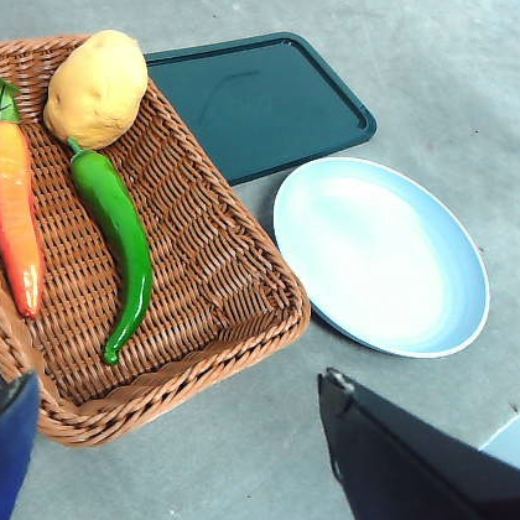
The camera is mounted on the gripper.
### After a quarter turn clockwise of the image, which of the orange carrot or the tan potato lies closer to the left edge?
the orange carrot

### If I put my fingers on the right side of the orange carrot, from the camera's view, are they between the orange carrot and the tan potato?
yes

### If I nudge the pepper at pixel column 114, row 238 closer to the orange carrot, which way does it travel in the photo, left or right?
left

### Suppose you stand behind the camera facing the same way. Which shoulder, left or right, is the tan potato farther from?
right

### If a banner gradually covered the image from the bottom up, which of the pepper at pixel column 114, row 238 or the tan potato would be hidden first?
the pepper

